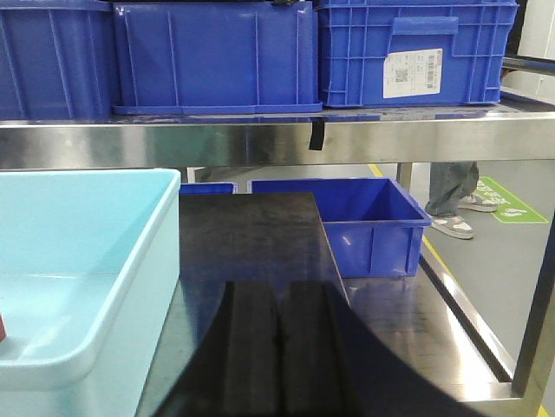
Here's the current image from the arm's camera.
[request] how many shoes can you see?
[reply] two
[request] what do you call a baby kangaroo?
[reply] a joey
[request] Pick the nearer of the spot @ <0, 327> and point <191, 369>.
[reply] point <191, 369>
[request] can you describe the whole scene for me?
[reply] a dark gripper pokes in from the bottom, over a shiny metal work surface with a pale blue bin on the left. a metal shelf runs across the back with big blue crates on it, and an empty-looking blue bin sits below it. off to the right you can see part of someone standing on a grey floor with yellow and green markings.
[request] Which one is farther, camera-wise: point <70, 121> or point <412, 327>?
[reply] point <412, 327>
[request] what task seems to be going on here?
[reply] it looks like a gripper is working around bins at a metal workstation, maybe to sort or move items.
